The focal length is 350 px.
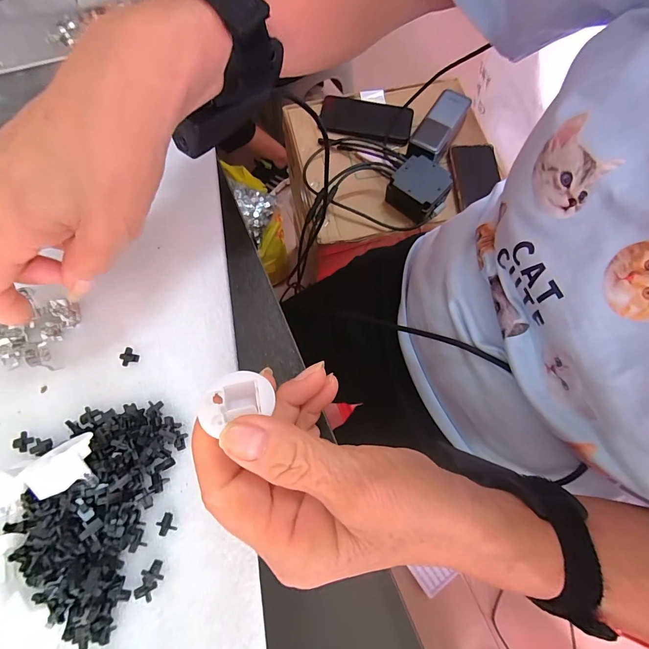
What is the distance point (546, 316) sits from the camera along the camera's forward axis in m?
0.221

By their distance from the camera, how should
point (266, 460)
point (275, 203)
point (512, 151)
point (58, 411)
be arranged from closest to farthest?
point (266, 460)
point (58, 411)
point (512, 151)
point (275, 203)

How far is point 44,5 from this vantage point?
36.1 cm

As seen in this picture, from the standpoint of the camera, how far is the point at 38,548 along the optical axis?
16.6 centimetres

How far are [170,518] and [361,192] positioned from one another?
0.543 metres

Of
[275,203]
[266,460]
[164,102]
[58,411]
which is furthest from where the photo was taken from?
[275,203]

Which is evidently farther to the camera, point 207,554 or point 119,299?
point 119,299

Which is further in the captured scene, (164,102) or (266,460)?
(164,102)

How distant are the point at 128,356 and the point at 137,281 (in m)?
0.052

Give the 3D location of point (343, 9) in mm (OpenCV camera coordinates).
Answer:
(11, -176, 196)

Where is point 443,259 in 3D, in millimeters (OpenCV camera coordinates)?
(108, -59, 317)

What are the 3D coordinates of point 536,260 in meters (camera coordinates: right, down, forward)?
(0.133, -0.040, 0.220)

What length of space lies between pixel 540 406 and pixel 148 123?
28.5 centimetres

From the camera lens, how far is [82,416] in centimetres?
19.9

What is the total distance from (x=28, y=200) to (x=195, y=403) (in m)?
0.121

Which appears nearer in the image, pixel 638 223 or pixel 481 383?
pixel 638 223

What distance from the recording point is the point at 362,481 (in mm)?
130

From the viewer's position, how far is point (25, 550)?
0.555ft

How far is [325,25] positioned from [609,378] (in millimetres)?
249

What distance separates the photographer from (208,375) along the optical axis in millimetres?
206

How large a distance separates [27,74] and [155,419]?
0.242 meters

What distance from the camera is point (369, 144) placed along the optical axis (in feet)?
1.983

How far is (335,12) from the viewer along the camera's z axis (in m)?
0.194
